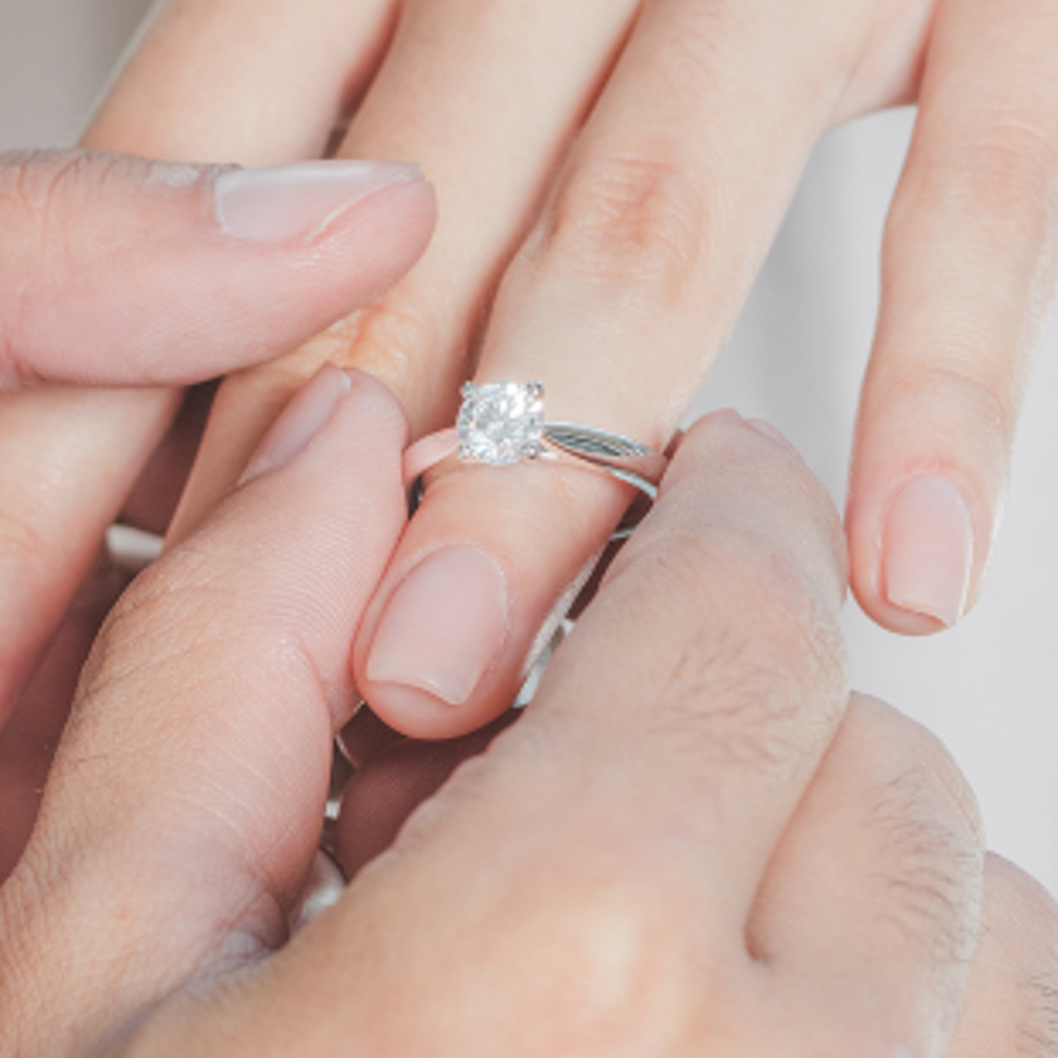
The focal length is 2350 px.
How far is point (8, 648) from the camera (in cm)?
19.8
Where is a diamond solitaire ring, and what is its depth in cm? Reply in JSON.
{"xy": [532, 440], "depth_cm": 18.4}
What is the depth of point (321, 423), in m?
0.184
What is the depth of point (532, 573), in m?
0.179
